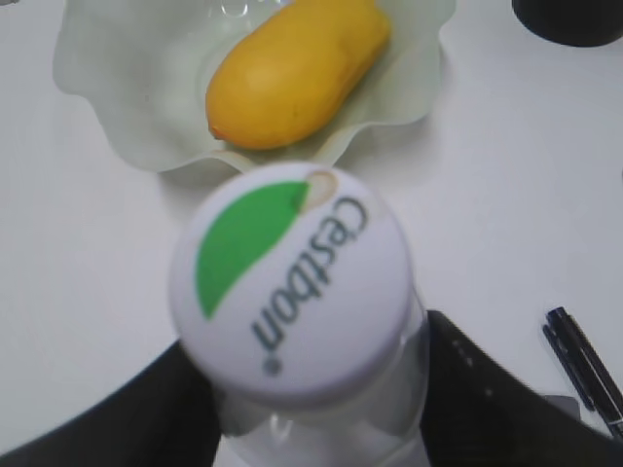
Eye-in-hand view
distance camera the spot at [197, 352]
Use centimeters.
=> Approx. 6.2 centimeters.
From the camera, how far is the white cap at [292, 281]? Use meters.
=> Approx. 0.064 meters.
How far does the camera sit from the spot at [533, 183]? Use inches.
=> Approx. 10.3 inches.
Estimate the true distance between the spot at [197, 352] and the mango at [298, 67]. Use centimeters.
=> Approx. 20.0 centimeters.
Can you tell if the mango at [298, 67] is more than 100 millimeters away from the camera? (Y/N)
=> Y.
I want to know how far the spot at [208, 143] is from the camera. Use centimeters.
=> Approx. 28.3 centimeters.
